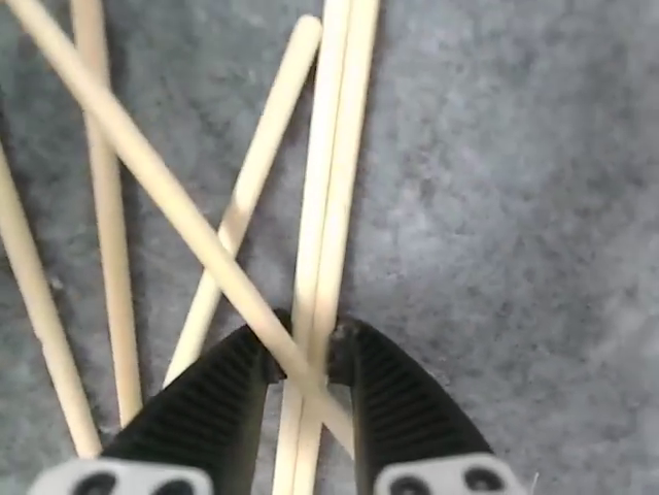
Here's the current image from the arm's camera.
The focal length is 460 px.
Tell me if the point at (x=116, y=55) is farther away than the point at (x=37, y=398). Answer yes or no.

No

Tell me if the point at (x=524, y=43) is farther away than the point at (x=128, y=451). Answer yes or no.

Yes

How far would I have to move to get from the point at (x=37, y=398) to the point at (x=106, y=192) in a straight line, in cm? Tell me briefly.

Close to 7.1 centimetres.

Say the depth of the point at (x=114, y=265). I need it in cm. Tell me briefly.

12.8 centimetres.

